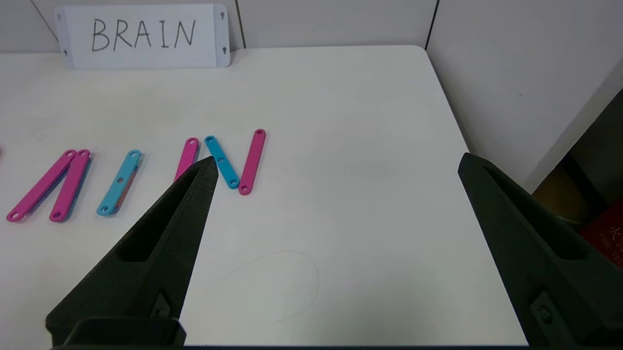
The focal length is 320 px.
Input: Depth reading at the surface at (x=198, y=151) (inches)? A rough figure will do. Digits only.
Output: 19
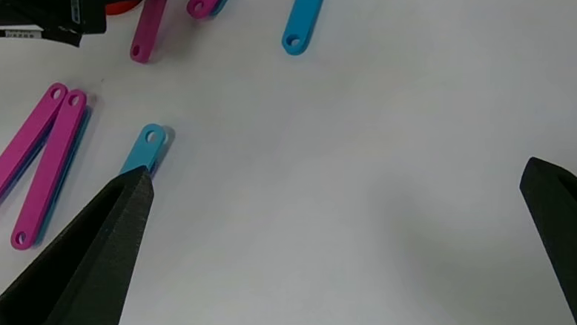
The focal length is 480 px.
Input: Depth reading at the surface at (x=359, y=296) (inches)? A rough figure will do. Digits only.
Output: 11
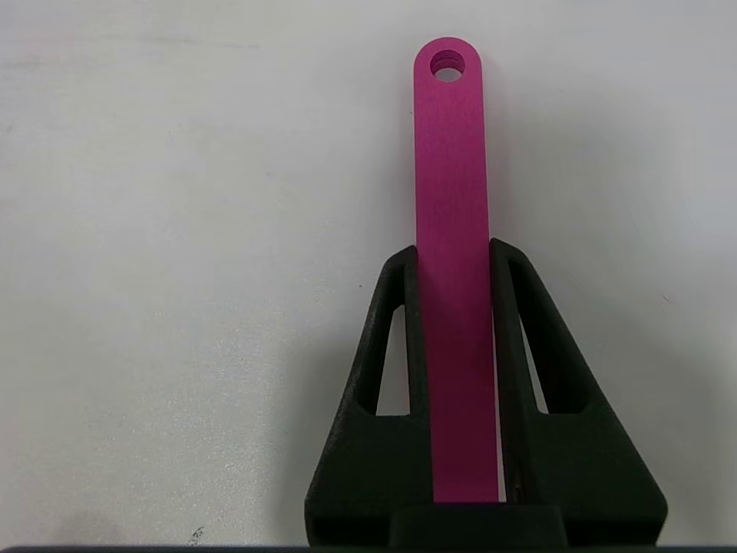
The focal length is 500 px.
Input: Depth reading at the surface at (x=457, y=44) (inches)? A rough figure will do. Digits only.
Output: 5
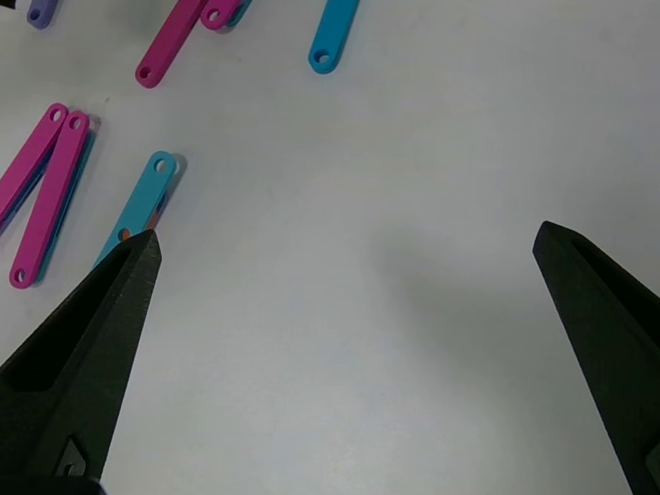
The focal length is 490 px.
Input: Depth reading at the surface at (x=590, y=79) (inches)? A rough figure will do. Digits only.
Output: 11
